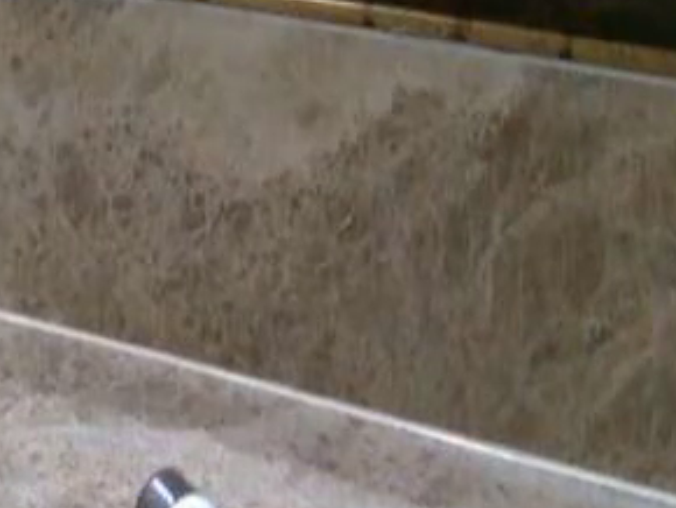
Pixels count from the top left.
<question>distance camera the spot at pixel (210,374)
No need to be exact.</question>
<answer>~35 centimeters</answer>
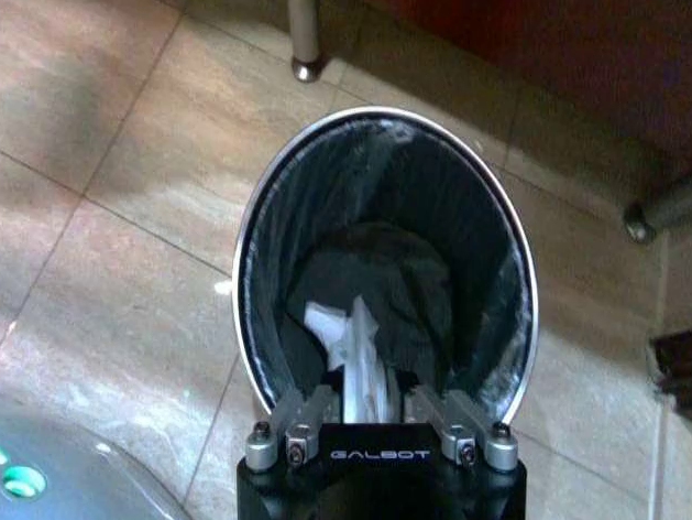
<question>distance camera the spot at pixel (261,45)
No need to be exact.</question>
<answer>~63 centimeters</answer>
